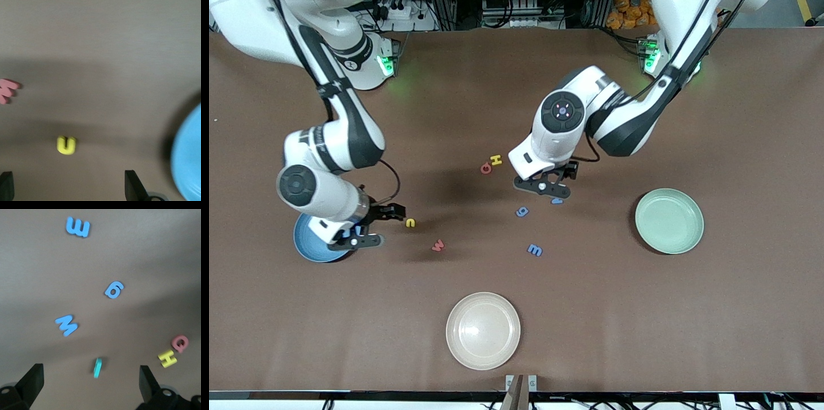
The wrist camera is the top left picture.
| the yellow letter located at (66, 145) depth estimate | 26.3cm. |
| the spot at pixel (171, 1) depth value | 23.0cm. |
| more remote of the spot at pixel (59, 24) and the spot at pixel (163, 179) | The spot at pixel (163, 179). |
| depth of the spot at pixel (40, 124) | 25.8cm. |
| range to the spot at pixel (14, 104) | 25.1cm. |
